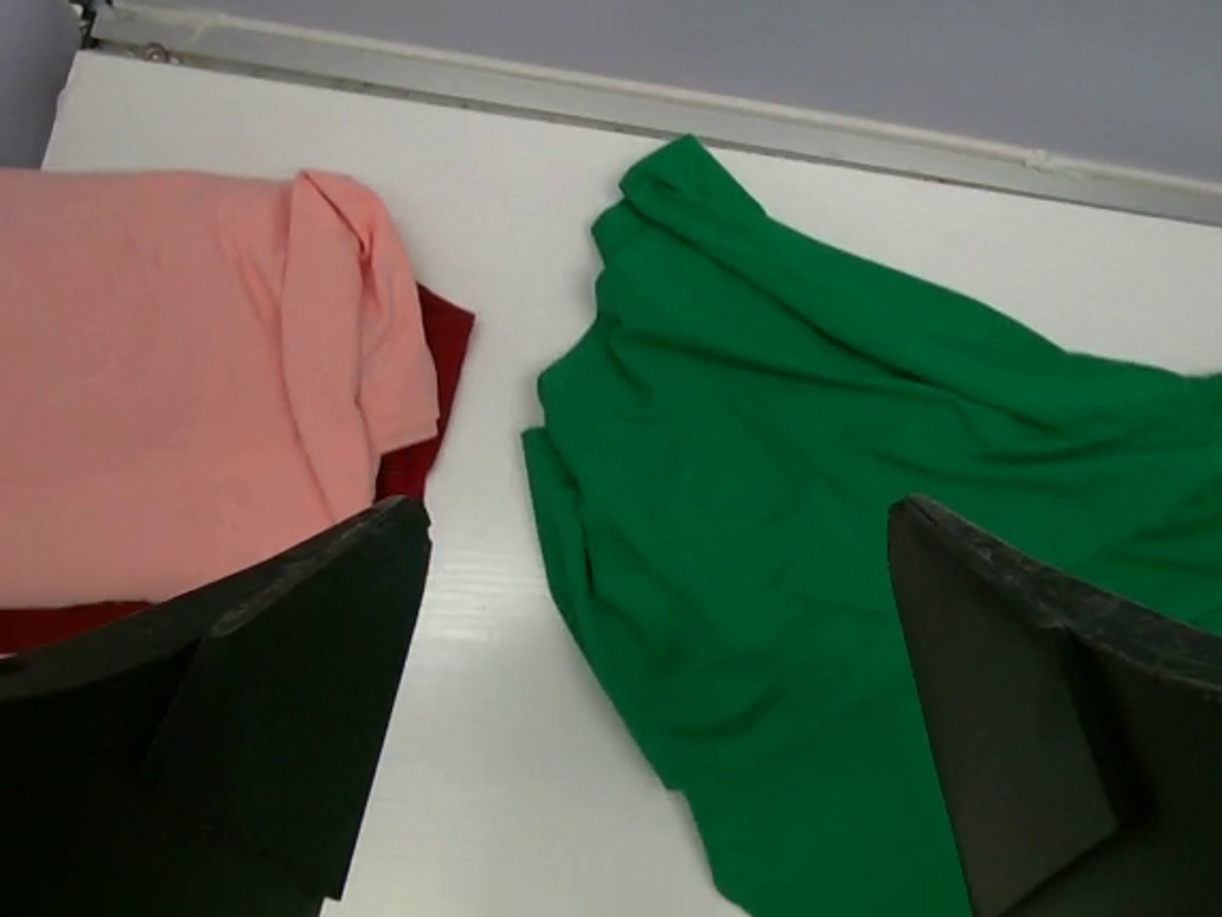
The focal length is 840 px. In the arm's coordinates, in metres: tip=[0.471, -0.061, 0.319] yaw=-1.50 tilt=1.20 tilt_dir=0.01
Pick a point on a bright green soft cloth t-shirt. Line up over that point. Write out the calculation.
Bright green soft cloth t-shirt: pixel (764, 384)
Going straight down, the gripper lands at: (580, 619)
Error right in the image ≈ 0.099 m
Error up in the image ≈ 0.131 m
Image right, in the arm's axes = (cos(yaw), sin(yaw)) = (cos(-1.50), sin(-1.50)) = (0.071, -0.997)
Image up, in the arm's axes = (-sin(yaw), cos(yaw)) = (0.997, 0.071)
Move = error right · image right + error up · image up = 0.099 · (0.071, -0.997) + 0.131 · (0.997, 0.071) = (0.138, -0.089) m
Goal = tip + move = (0.471, -0.061) + (0.138, -0.089) = (0.609, -0.150) m
Length of the move = √(0.138² + (-0.089)²) = 0.164 m
Already lined up (within 0.02 m)? 0.164 ≥ 0.02, so no
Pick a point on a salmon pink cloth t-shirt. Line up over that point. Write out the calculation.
Salmon pink cloth t-shirt: pixel (216, 361)
Going straight down, the gripper lands at: (580, 619)
Error right in the image ≈ -0.175 m
Error up in the image ≈ 0.113 m
Image right, in the arm's axes = (cos(yaw), sin(yaw)) = (cos(-1.50), sin(-1.50)) = (0.071, -0.997)
Image up, in the arm's axes = (-sin(yaw), cos(yaw)) = (0.997, 0.071)
Move = error right · image right + error up · image up = -0.175 · (0.071, -0.997) + 0.113 · (0.997, 0.071) = (0.100, 0.182) m
Goal = tip + move = (0.471, -0.061) + (0.100, 0.182) = (0.571, 0.121) m
Length of the move = √(0.100² + 0.182²) = 0.208 m
Already lined up (within 0.02 m)? 0.208 ≥ 0.02, so no
